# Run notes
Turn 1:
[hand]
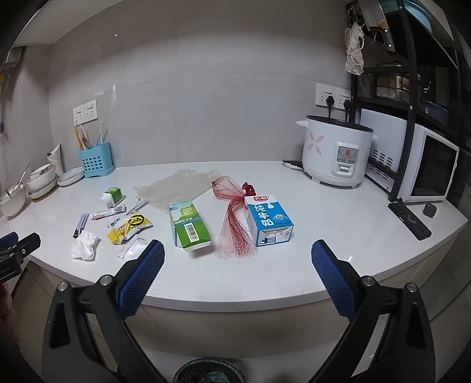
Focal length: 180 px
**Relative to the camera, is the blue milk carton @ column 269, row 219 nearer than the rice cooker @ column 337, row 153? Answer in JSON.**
{"value": true}

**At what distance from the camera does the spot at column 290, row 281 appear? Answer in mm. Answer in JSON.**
{"value_mm": 244}

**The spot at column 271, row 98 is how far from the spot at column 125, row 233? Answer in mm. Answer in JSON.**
{"value_mm": 607}

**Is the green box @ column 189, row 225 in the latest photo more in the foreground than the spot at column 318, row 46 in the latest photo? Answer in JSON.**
{"value": true}

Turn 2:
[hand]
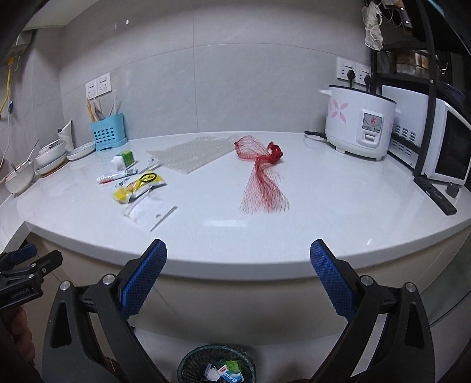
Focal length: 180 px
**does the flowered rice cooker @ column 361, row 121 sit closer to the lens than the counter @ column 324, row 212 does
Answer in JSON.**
{"value": false}

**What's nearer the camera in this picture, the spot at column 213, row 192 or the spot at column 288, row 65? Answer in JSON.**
{"value": "spot at column 213, row 192"}

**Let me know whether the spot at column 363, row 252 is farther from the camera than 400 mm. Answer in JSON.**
{"value": false}

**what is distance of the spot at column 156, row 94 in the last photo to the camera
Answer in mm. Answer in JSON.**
{"value_mm": 561}

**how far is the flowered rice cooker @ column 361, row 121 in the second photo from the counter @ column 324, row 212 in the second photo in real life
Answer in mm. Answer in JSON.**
{"value_mm": 314}

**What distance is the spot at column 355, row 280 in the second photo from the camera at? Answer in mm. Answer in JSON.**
{"value_mm": 66}

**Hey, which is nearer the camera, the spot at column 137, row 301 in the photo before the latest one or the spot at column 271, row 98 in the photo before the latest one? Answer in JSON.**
{"value": "spot at column 137, row 301 in the photo before the latest one"}

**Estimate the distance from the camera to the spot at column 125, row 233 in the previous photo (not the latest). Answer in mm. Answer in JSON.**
{"value_mm": 304}

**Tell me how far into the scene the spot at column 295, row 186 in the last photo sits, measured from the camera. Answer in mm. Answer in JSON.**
{"value_mm": 313}

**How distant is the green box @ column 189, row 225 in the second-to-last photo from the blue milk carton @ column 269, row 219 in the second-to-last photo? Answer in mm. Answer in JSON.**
{"value_mm": 139}

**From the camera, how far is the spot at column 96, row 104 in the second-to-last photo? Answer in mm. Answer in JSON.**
{"value_mm": 522}

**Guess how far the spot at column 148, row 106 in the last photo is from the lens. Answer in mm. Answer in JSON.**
{"value_mm": 587}

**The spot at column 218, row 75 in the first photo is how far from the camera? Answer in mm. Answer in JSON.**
{"value_mm": 536}

